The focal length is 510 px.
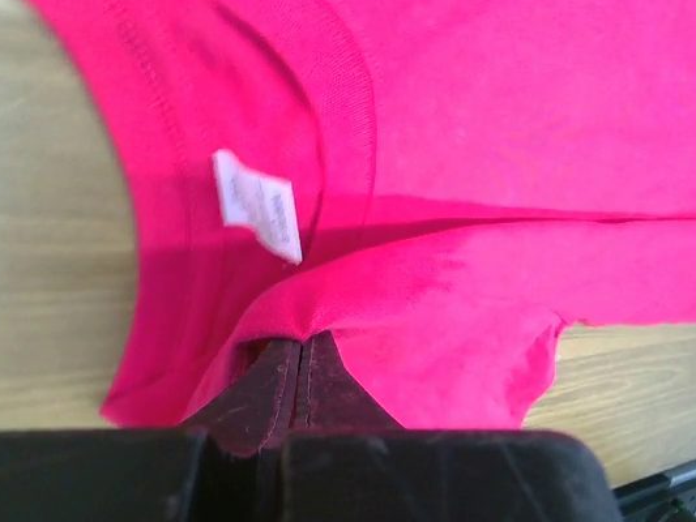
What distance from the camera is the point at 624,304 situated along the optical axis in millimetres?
305

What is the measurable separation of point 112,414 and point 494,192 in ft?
0.592

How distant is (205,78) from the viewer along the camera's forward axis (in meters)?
0.152

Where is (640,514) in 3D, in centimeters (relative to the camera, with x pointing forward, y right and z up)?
(46.5, 26.6, -23.2)

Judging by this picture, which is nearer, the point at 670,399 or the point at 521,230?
the point at 521,230

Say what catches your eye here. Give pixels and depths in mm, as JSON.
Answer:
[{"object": "white neck label", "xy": [257, 204], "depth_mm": 153}]

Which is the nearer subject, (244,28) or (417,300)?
(244,28)

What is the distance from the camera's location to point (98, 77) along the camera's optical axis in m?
0.140

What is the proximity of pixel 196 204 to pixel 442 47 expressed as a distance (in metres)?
0.104

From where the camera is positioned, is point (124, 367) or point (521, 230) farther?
point (521, 230)

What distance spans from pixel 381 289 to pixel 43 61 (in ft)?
0.413

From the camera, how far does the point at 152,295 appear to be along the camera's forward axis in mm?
171

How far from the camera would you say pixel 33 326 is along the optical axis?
0.515 feet

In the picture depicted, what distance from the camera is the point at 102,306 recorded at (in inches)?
6.52

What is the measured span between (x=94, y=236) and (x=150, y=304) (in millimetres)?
30

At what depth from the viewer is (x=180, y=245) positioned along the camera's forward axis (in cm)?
16.8

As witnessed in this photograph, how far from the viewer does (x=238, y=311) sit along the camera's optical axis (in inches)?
7.29

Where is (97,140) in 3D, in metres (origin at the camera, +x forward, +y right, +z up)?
(0.148, -0.074, 0.035)
